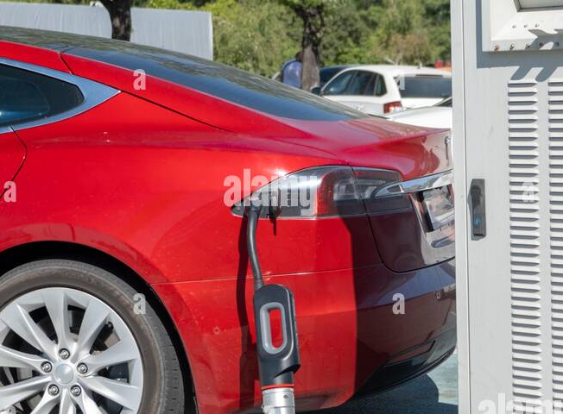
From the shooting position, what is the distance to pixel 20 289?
458cm

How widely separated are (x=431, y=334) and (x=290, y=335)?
94 centimetres

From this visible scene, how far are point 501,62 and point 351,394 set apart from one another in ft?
4.96

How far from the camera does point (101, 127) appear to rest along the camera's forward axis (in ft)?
15.3

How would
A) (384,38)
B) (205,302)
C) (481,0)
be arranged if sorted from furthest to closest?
(384,38), (205,302), (481,0)

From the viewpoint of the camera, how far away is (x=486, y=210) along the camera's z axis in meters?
3.60

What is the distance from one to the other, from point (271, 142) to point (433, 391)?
6.97 feet

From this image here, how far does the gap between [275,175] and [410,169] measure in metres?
0.63

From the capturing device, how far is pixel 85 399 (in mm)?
4564

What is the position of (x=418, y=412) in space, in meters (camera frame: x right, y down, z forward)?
(0.60, 0.90, 5.78)

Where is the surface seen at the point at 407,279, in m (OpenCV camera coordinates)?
(0.45, 0.26, 4.71)

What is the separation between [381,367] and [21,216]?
1357 millimetres

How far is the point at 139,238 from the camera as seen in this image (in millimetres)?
4425

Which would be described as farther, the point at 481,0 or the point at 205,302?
the point at 205,302

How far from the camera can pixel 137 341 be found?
447cm

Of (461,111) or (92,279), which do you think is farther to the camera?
(92,279)

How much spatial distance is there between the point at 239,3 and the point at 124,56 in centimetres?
6656

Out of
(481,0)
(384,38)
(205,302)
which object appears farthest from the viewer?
(384,38)

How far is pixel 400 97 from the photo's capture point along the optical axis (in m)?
21.6

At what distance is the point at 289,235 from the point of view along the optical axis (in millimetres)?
4425

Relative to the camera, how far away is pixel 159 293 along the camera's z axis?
4425 millimetres

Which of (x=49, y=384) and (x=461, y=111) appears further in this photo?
(x=49, y=384)

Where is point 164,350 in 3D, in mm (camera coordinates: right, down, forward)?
(-394, 484, 4453)
